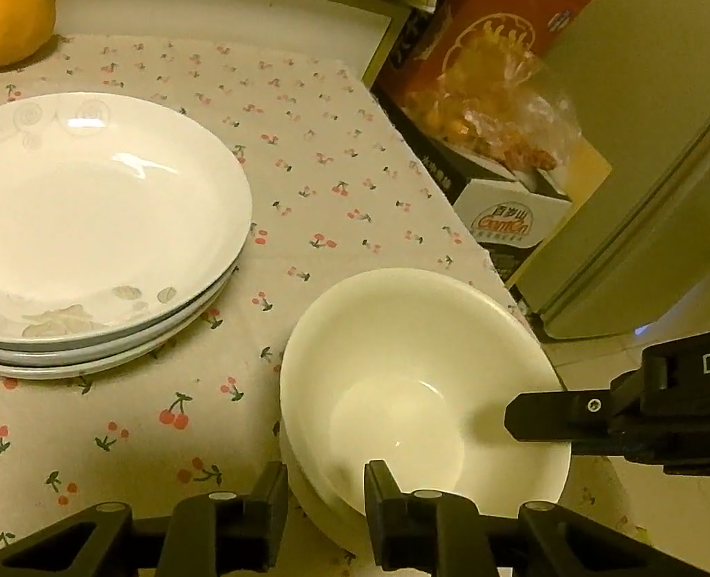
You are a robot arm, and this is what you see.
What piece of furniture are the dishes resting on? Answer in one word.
Table
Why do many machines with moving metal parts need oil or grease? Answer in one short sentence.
It reduces friction and wear between the moving parts.
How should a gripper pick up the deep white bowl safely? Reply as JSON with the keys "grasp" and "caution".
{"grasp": "pinch the rim with one finger inside and the others outside", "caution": "grip gently and lift slowly so it does not slip or chip"}
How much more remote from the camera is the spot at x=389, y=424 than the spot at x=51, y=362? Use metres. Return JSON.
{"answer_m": 0.055}
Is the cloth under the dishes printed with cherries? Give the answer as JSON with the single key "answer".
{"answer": "yes"}
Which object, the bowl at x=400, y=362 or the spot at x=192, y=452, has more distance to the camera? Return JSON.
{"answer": "bowl at x=400, y=362"}
